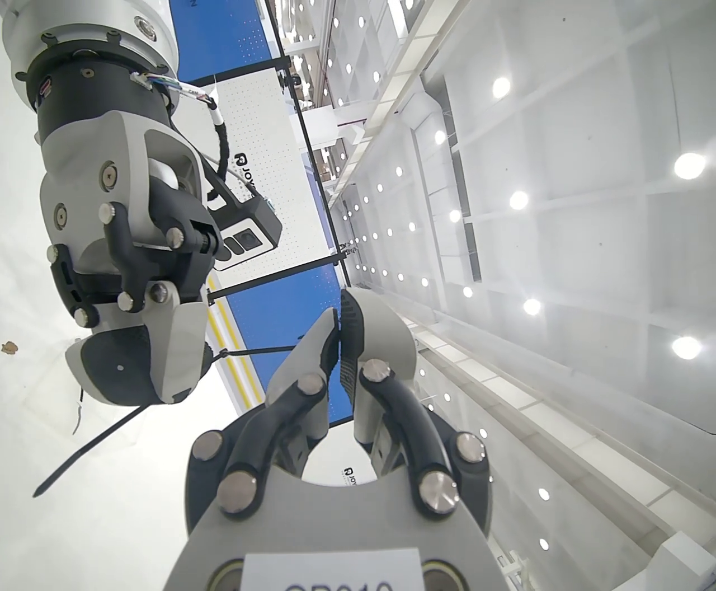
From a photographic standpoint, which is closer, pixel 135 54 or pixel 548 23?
pixel 135 54

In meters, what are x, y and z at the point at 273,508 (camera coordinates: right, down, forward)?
(-0.017, 0.048, 0.061)

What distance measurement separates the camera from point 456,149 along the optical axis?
170.80 inches

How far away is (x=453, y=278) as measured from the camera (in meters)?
5.338

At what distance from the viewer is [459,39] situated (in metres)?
3.680

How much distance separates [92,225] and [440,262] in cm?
580.0

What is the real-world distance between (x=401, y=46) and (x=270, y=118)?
387.2 centimetres

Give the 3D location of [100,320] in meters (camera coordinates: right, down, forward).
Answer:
(-0.125, 0.014, 0.136)

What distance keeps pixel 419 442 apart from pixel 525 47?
462.2 centimetres

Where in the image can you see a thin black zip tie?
(247, 352)

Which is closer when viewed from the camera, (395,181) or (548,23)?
(548,23)

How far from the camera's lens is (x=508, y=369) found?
4.654 metres

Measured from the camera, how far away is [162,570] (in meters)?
0.288

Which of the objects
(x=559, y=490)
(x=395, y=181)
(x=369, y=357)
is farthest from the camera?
(x=395, y=181)

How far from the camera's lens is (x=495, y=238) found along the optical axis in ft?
13.682

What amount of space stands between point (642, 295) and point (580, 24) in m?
2.806

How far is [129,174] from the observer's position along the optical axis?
117 mm

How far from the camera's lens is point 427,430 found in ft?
0.241
